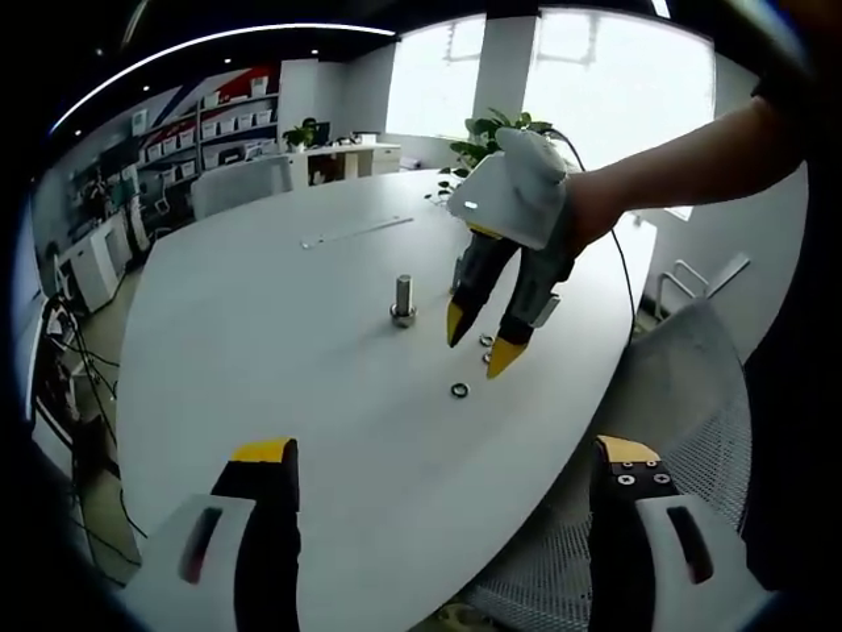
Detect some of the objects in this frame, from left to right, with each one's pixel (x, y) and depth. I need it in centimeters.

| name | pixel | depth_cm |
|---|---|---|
| green potted plant | [297, 138] | 248.6 |
| white desk | [315, 316] | 36.3 |
| silver metal bolt | [403, 311] | 35.4 |
| green potted plant | [483, 144] | 83.8 |

